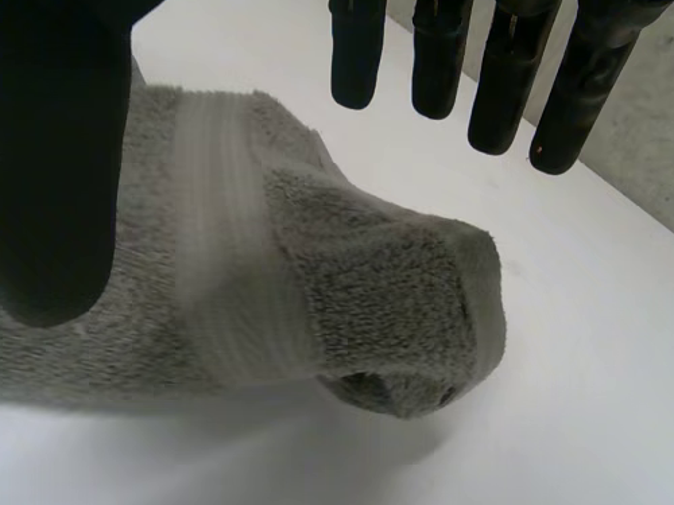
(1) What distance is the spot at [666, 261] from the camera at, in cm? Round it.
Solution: 50 centimeters.
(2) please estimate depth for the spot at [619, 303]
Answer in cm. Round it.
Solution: 38 centimeters.
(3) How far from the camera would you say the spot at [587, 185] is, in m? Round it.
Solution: 0.57 meters.
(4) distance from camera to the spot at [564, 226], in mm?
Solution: 450 millimeters.
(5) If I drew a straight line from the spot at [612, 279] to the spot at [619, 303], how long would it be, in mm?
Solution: 32 millimeters.
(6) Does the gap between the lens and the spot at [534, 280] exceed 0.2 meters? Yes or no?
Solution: Yes.
